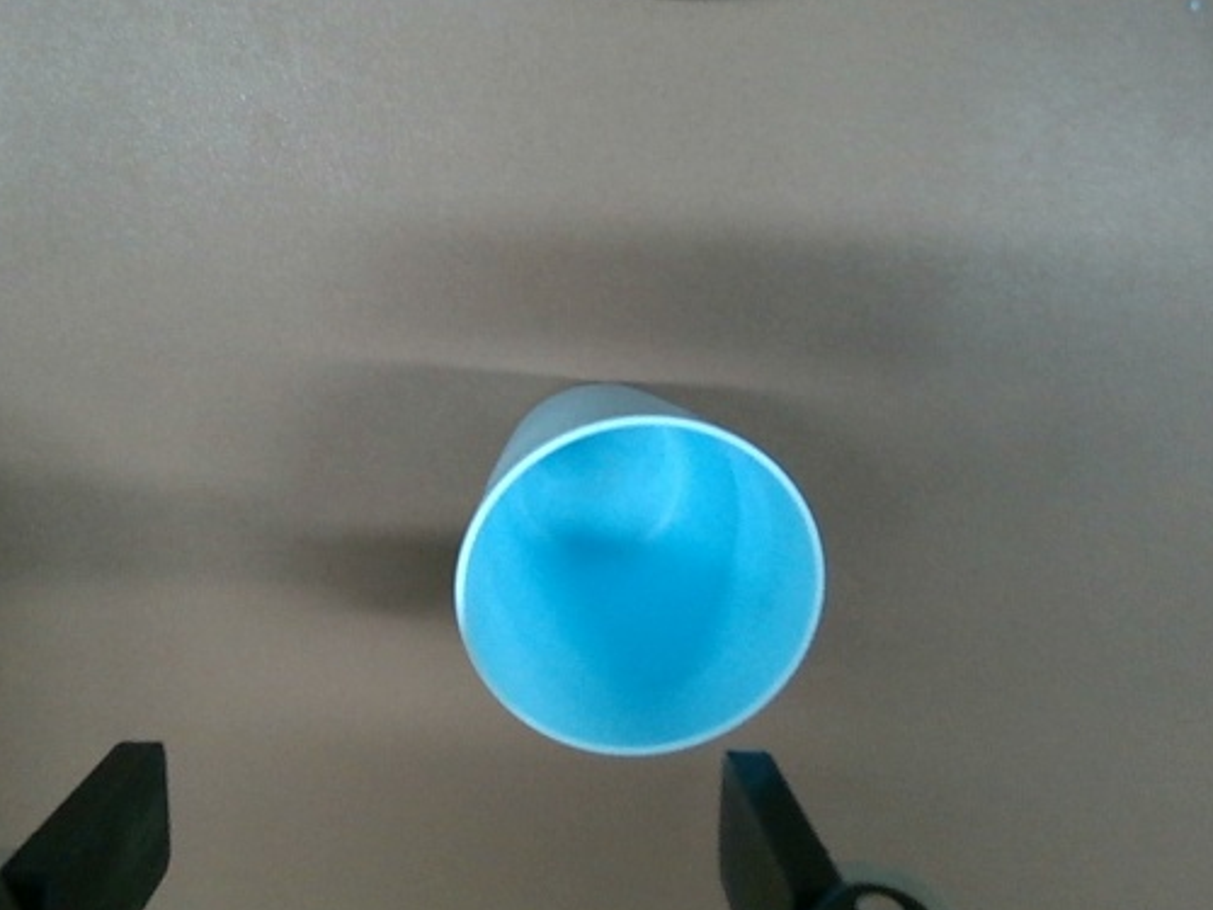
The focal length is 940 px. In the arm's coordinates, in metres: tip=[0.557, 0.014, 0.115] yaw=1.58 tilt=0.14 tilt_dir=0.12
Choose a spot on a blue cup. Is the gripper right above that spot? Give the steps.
Blue cup: pixel (639, 578)
Spot straight below the gripper: (463, 562)
Offset right in the picture ≈ 0.050 m
Offset up in the picture ≈ -0.001 m
Picture right, in the arm's axes = (cos(yaw), sin(yaw)) = (cos(1.58), sin(1.58)) = (-0.009, 1.000)
Picture up, in the arm's axes = (-sin(yaw), cos(yaw)) = (-1.000, -0.009)
Move = offset right × picture right + offset up × picture up = 0.050 × (-0.009, 1.000) + (-0.001) × (-1.000, -0.009) = (0.001, 0.050) m
Target = tip + move = (0.557, 0.014) + (0.001, 0.050) = (0.558, 0.064) m
Distance to move = √(0.001² + 0.050²) = 0.050 m
Lined up (within 0.02 m)? 0.050 ≥ 0.02, so no
